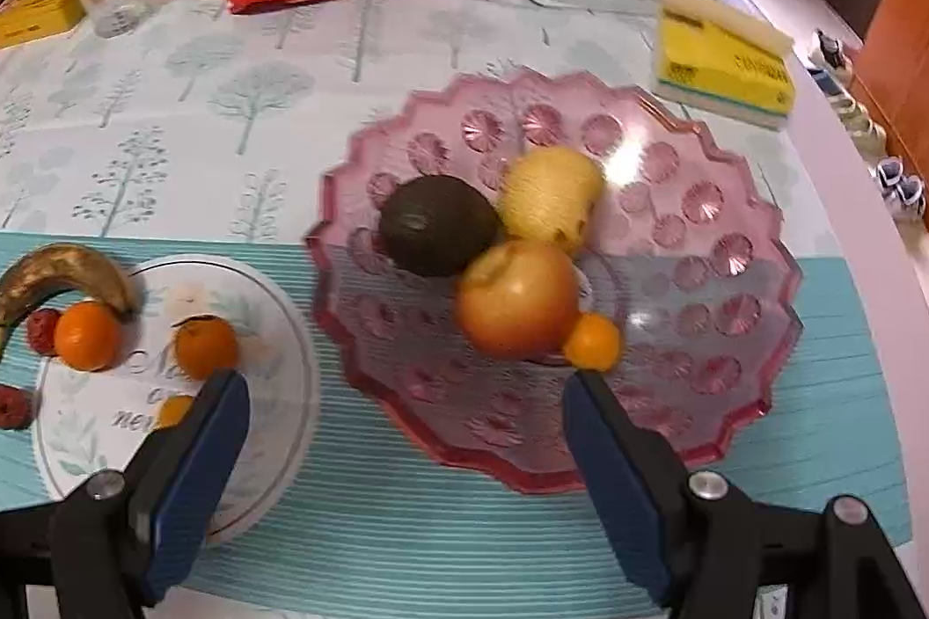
If a card slides sideways across the lens and the avocado is still visible after the small orange at pixel (x=87, y=328) is hidden, which side did the card come from, right or left?
a: left
b: right
Answer: a
If the avocado were pushed straight away from the small orange at pixel (x=87, y=328), which way would it move from the camera's view, right or left?
a: right
b: left
Answer: a
Hit the pink bowl at pixel (x=689, y=265) from its left side, as seen in the image: would it move toward the picture's middle?
a: no
b: yes
Answer: a
